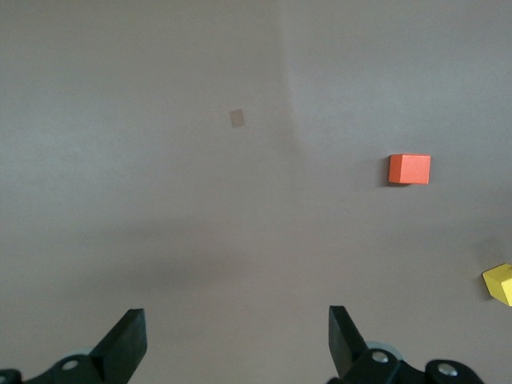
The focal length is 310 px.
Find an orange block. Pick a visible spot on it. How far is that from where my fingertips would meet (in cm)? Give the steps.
Where the fingertips would meet: at (239, 312), depth ~ 16.4 cm
Orange block: at (410, 168), depth ~ 51.6 cm
Ahead = object depth - fingertip depth = 51.6 - 16.4 = 35.2 cm
Right of the fingertips ~ 26.3 cm
Down from the fingertips ~ -10.8 cm
Distance = sqrt(ahead**2 + right**2 + down**2) = sqrt(35.2**2 + 26.3**2 + (-10.8)**2) = 45.2 cm
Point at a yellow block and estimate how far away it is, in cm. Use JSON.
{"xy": [500, 282], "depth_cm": 54.5}
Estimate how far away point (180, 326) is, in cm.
59.5
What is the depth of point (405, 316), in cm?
59.1
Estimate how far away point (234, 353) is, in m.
0.600
